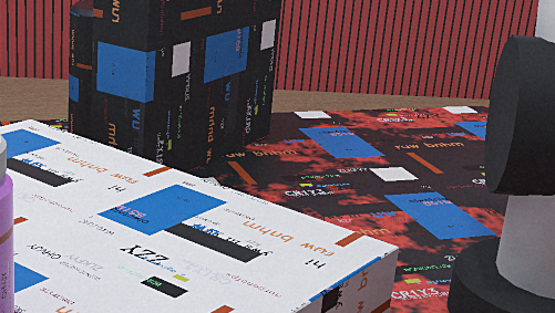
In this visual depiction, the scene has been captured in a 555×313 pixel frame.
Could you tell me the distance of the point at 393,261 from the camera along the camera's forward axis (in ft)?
1.806

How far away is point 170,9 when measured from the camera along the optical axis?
709 mm

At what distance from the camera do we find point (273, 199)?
74.8 centimetres

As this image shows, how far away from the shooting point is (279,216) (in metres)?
0.577

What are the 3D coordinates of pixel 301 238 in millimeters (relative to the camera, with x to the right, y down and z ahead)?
(14, 48, 549)

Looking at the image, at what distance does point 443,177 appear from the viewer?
83.5cm

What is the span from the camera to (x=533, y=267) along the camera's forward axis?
551 millimetres

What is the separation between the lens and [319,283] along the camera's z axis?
19.52 inches

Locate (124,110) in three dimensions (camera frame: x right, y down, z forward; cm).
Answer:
(-11.7, -3.6, 72.1)

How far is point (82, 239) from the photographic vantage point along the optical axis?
1.703 ft
